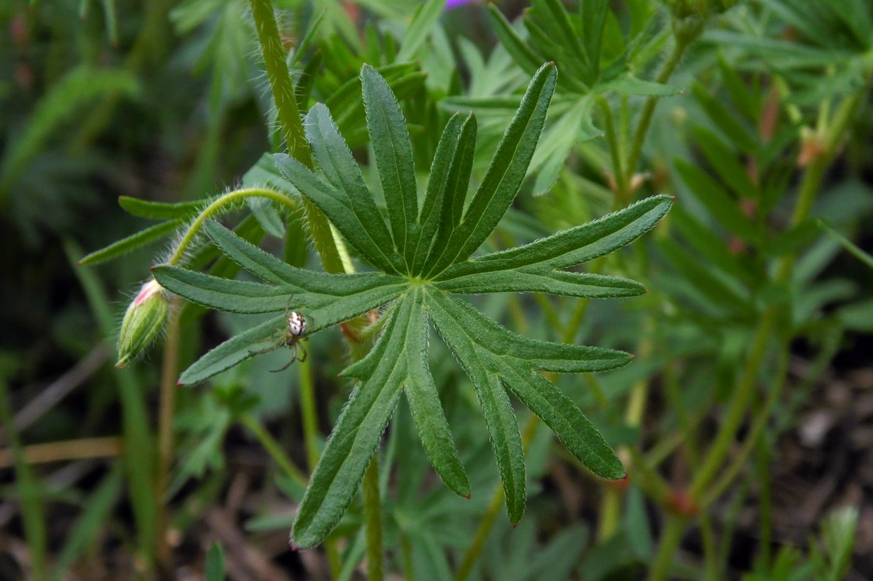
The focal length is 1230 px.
<question>The green palmate leaf seen at <423, 298> — how wide is it in reality (m)? Roughly is fine.</question>
<answer>0.05</answer>
<question>The pink-tipped flower bud seen at <143, 322> — real length (m)? Roughly is fine.</question>
<answer>0.01</answer>
